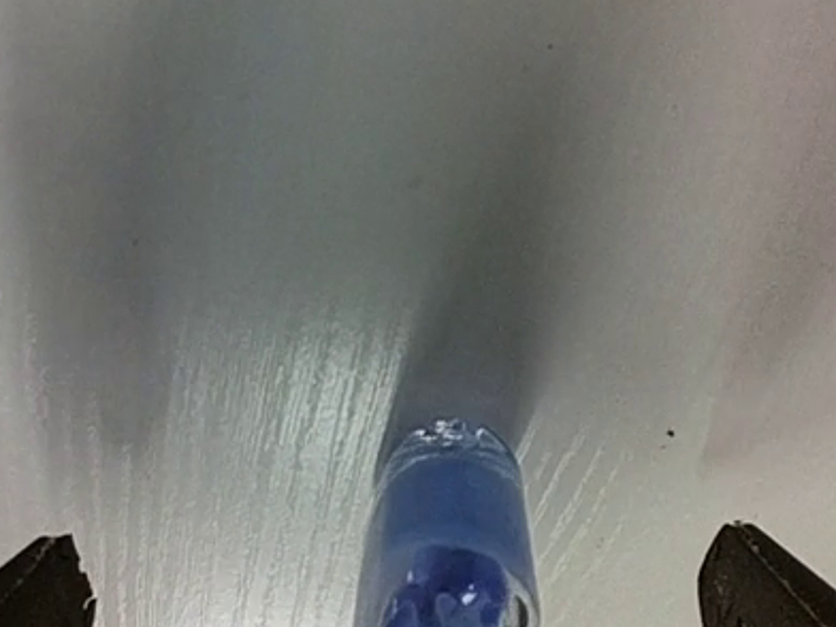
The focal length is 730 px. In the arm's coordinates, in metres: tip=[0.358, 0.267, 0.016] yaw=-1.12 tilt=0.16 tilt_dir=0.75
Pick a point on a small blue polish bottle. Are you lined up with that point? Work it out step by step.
Small blue polish bottle: pixel (451, 587)
Going straight down, the gripper lands at: (396, 505)
Error right in the image ≈ 0.007 m
Error up in the image ≈ 0.020 m, after correcting for the viewing angle (in raw pixels, the point is below the landing spot)
Image right, in the arm's axes = (cos(yaw), sin(yaw)) = (cos(-1.12), sin(-1.12)) = (0.436, -0.900)
Image up, in the arm's axes = (-sin(yaw), cos(yaw)) = (0.900, 0.436)
Move = error right × image right + error up × image up = 0.007 × (0.436, -0.900) + 0.020 × (0.900, 0.436) = (0.021, 0.002) m
Target = tip + move = (0.358, 0.267) + (0.021, 0.002) = (0.379, 0.269) m
Distance to move = √(0.021² + 0.002²) = 0.021 m
Lined up (within 0.02 m)? 0.021 ≥ 0.02, so no
